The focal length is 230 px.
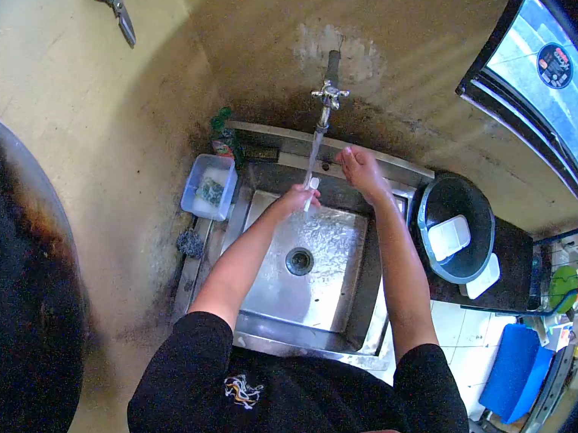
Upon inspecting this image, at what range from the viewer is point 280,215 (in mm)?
552

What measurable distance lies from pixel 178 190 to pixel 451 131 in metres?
0.769

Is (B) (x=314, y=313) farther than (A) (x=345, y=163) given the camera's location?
Yes

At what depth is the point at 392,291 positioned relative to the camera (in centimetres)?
37.3

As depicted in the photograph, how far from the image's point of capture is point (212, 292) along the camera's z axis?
35.3 cm

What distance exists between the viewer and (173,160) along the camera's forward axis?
48.9 cm

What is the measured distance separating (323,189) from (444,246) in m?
0.525

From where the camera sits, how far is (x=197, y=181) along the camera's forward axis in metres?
0.629

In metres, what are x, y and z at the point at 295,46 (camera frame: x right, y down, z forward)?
(0.023, -0.371, 0.405)

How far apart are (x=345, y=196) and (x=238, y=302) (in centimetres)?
66.7

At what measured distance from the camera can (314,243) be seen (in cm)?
87.9

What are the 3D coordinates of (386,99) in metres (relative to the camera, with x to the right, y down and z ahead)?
(0.250, -0.292, 0.493)

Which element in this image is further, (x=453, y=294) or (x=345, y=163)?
(x=453, y=294)

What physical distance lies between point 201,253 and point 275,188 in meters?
0.439

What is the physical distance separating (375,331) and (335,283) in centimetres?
27.6

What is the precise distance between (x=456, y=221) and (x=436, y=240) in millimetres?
125

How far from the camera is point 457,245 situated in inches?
26.52

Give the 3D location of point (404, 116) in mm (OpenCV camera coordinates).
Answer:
(311, -266, 522)

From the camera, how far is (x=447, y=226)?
26.71 inches

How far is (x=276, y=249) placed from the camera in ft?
2.846
